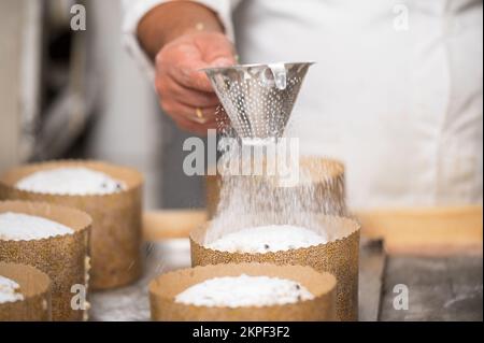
Prompt: Is the camera closer to the perforated metal strainer at pixel (258,96) than to the brown paper baking mold at pixel (250,313)?
Response: No

Prompt: distance camera the spot at pixel (376,56)
No need to be exact.
Response: The spot at pixel (376,56) sits about 178 centimetres away.

Prompt: Compare the spot at pixel (403,194) with the spot at pixel (257,168): which one is closer to the camera?
Response: The spot at pixel (257,168) is nearer.

